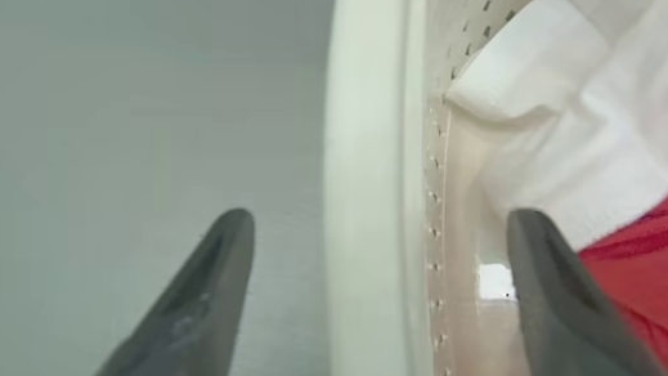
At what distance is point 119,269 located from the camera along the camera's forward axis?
26.6cm

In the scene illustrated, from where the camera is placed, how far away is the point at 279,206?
26.6 cm

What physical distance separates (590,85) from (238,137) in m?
0.15

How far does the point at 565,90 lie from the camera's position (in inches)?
7.35

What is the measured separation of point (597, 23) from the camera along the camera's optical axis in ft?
0.61

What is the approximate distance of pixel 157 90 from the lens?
0.917ft

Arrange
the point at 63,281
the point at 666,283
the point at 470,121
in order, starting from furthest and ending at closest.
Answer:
the point at 63,281 > the point at 470,121 > the point at 666,283

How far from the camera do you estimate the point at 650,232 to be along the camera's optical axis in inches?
6.19

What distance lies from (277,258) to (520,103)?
0.396ft

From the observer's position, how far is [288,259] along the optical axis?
0.857 feet

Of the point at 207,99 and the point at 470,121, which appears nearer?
the point at 470,121

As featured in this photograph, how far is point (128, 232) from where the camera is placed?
0.882 ft

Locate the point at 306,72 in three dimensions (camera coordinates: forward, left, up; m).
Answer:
(0.273, 0.011, 0.050)

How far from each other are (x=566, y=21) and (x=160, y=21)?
17.7 cm

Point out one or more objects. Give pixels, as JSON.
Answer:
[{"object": "handle", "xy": [363, 102]}]

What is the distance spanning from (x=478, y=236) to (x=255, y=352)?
0.11 metres

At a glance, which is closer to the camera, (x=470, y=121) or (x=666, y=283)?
(x=666, y=283)

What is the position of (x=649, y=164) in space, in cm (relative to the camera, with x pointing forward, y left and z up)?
(16.3, -8.5, 0.6)
